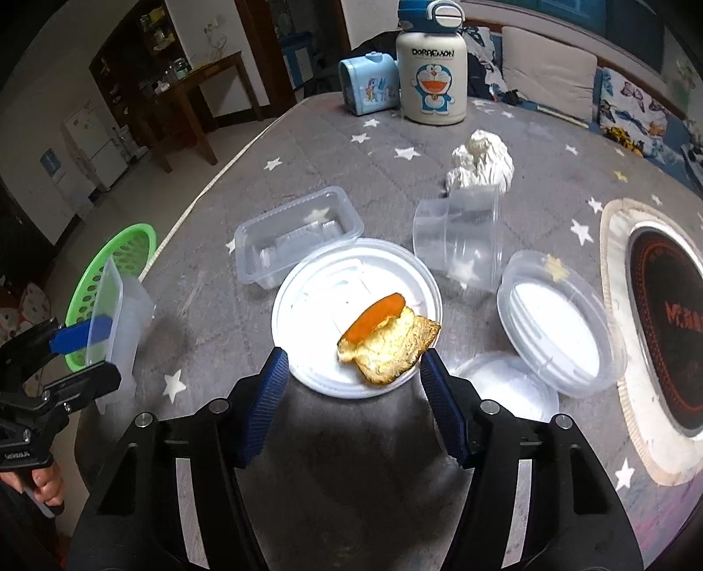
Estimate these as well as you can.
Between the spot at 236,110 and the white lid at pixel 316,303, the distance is 112in.
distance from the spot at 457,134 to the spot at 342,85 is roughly 7in
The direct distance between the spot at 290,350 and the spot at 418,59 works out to 12in.
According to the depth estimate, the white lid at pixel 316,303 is 7in from the camera.
